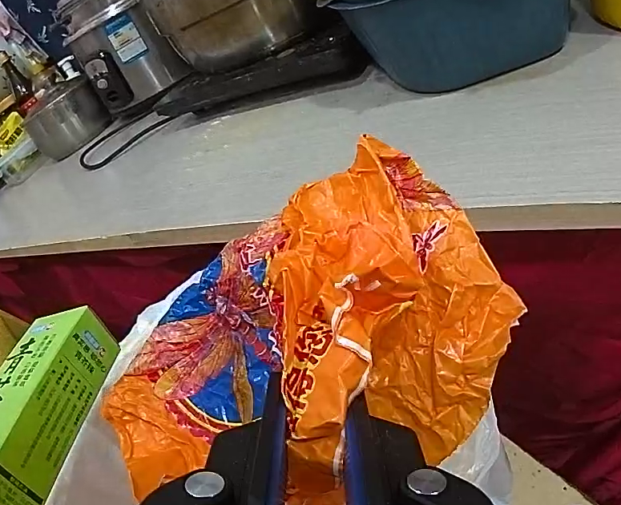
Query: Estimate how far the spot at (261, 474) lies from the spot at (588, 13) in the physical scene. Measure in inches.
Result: approximately 20.4 inches
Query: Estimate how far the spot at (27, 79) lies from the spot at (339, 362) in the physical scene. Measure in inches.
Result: approximately 51.4 inches
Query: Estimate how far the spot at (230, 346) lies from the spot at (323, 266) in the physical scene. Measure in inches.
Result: approximately 1.9 inches
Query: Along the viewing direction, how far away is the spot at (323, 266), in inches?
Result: approximately 4.8 inches
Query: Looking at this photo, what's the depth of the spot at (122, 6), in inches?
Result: approximately 26.9 inches
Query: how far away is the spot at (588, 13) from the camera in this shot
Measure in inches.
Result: approximately 15.9 inches
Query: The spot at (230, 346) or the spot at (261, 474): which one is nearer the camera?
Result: the spot at (261, 474)
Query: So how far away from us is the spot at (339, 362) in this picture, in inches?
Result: approximately 4.1 inches
